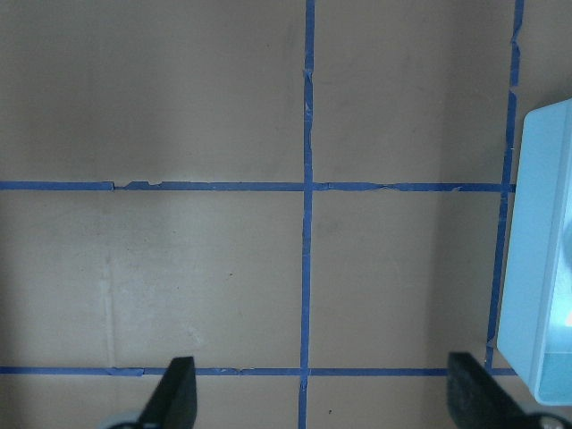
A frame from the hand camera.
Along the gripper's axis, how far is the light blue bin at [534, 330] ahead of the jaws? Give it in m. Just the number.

0.271

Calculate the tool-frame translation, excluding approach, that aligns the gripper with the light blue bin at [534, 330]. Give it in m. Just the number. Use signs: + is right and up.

[0.249, -0.095]

